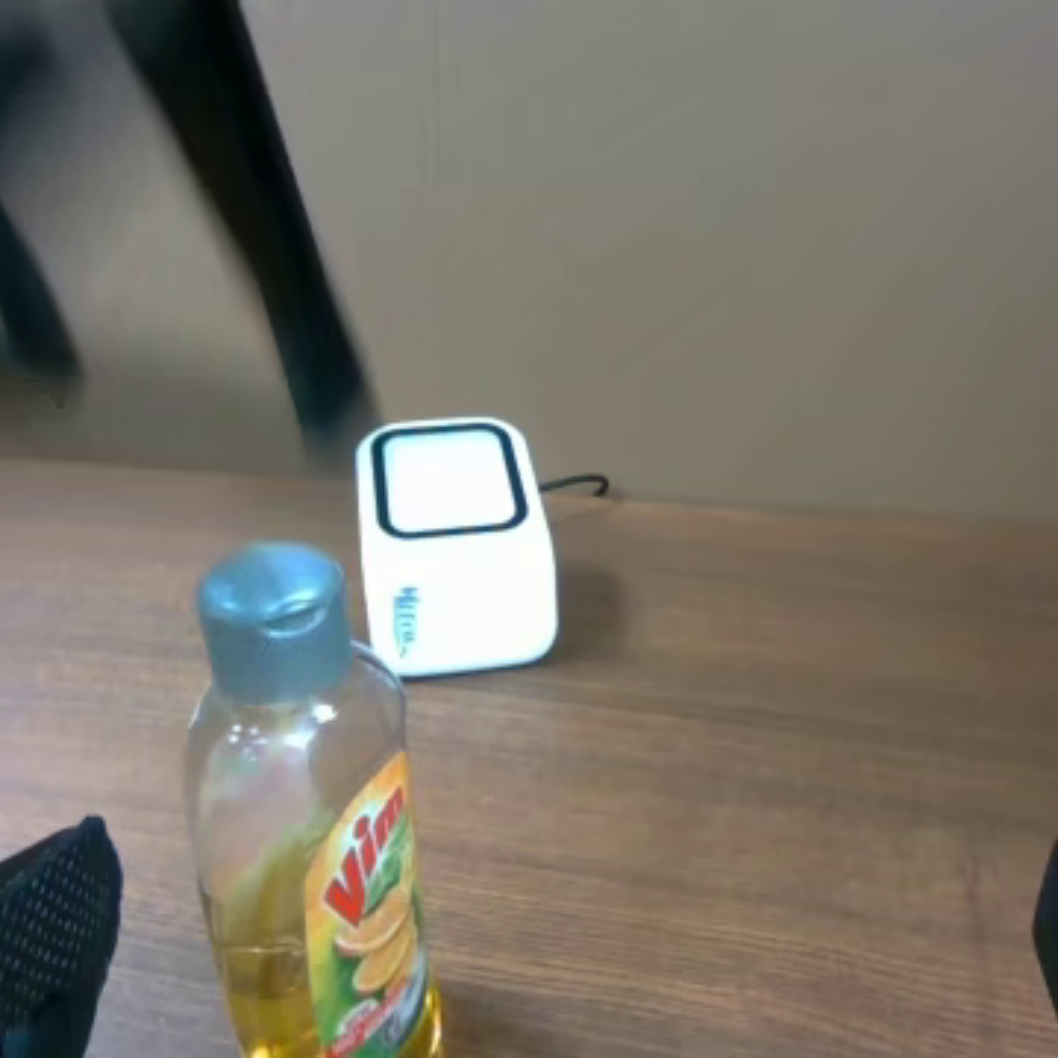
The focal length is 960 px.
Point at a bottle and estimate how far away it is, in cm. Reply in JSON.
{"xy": [298, 777], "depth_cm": 20.8}
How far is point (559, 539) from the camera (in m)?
0.587
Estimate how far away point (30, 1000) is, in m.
0.081
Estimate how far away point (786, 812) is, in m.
0.370
